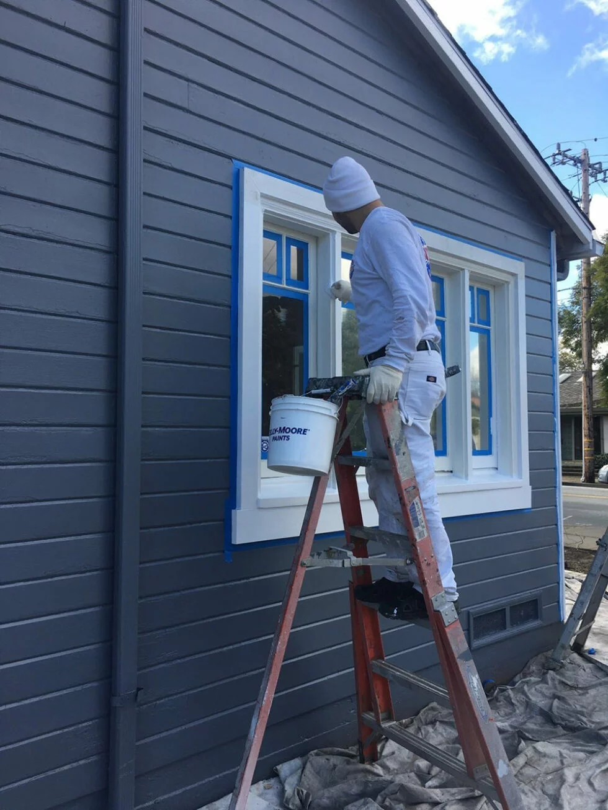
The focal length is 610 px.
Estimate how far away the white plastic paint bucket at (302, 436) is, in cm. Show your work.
Opposite edges: (302, 395), (302, 476)
True size ≈ 27.3 cm
Apparent size = 476 - 395 = 81 px
Depth = focal length · true size / apparent size = 610 · 27.3 / 81 = 205.6 cm
